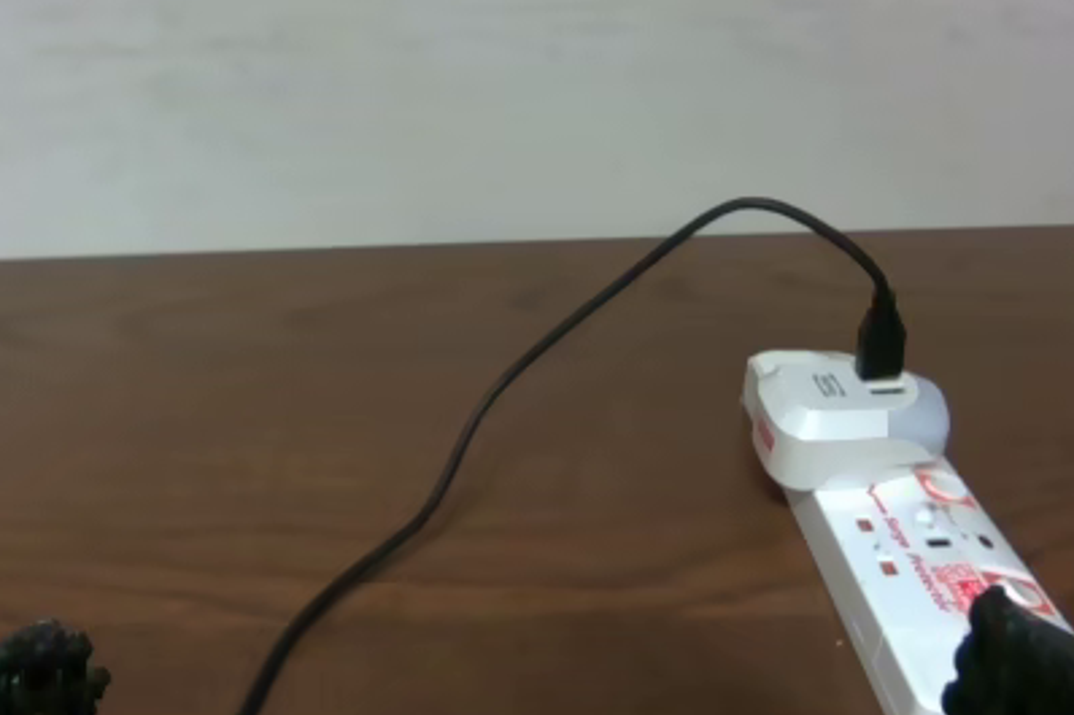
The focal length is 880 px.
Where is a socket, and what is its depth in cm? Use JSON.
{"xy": [902, 570], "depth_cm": 30.1}
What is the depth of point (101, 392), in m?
0.475
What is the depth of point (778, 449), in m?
0.337
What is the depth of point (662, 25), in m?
0.551
